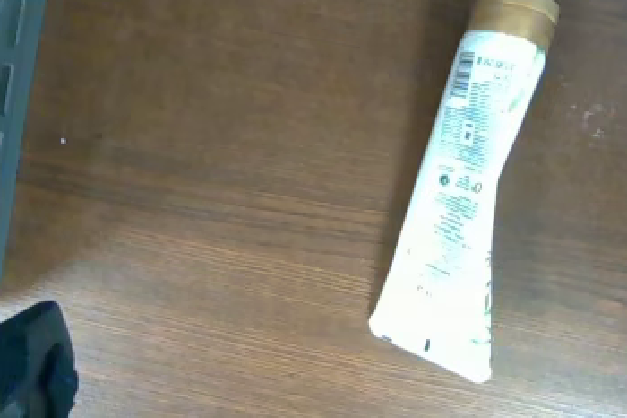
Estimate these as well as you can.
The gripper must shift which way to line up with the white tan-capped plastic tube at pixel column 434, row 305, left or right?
Right.

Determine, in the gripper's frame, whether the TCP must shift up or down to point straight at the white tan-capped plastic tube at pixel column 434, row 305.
Down.

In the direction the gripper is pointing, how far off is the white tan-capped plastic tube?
176 mm.

